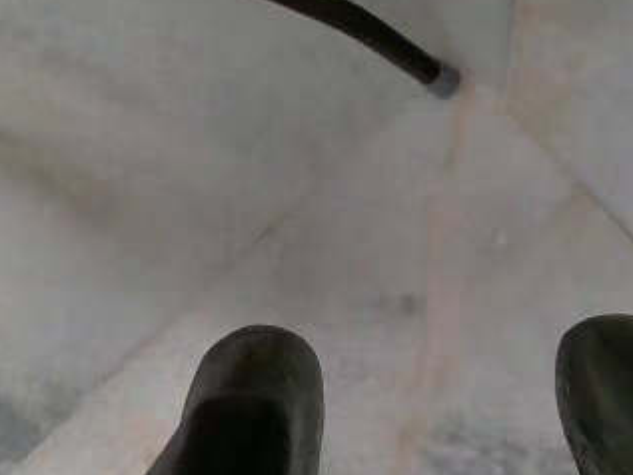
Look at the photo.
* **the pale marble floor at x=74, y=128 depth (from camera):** 643 millimeters
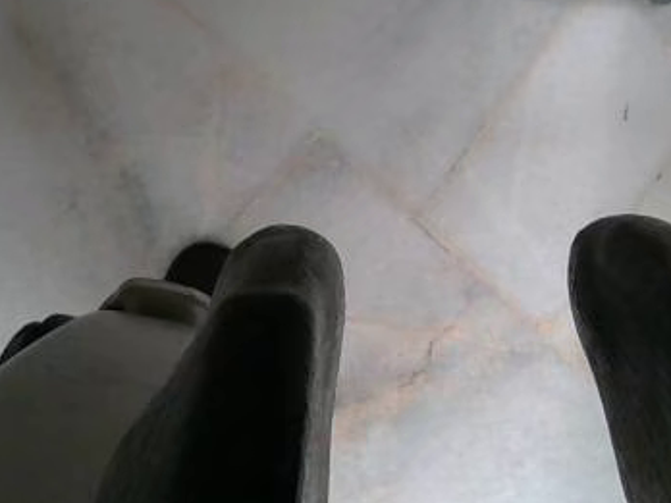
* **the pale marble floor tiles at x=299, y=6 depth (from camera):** 619 millimeters
